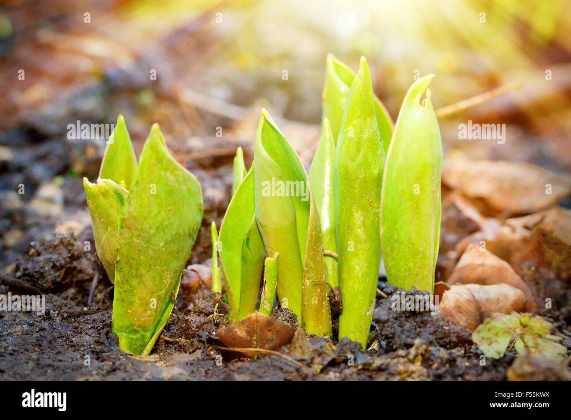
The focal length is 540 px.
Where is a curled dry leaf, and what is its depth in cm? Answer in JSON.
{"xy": [489, 273], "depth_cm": 22.1}
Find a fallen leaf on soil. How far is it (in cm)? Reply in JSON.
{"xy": [521, 334], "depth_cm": 16.8}
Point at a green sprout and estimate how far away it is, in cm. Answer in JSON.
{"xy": [359, 205], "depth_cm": 18.2}
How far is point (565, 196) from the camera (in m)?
0.303
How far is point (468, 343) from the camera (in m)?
0.172
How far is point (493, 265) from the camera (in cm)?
22.3
